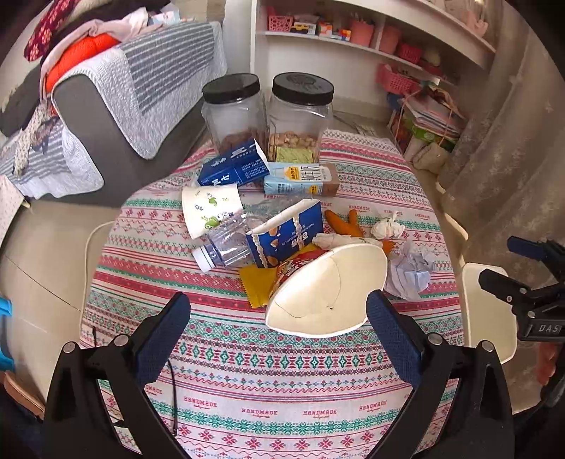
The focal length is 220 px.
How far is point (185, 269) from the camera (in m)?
0.28
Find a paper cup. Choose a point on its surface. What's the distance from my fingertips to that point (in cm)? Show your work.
Where the fingertips would meet: at (277, 290), depth ≈ 13.1 cm
Paper cup: at (207, 206), depth ≈ 27.6 cm
Forward = object depth - fingertip depth = 27.6 - 13.1 = 14.5 cm
Right of the fingertips ≈ -9.4 cm
Down from the fingertips ≈ -7.1 cm
Total distance = sqrt(forward^2 + right^2 + down^2) = sqrt(14.5^2 + (-9.4)^2 + (-7.1)^2) = 18.7 cm
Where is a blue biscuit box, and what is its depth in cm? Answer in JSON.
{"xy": [244, 165], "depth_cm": 30.0}
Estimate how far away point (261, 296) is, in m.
0.26
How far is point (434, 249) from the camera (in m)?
0.31
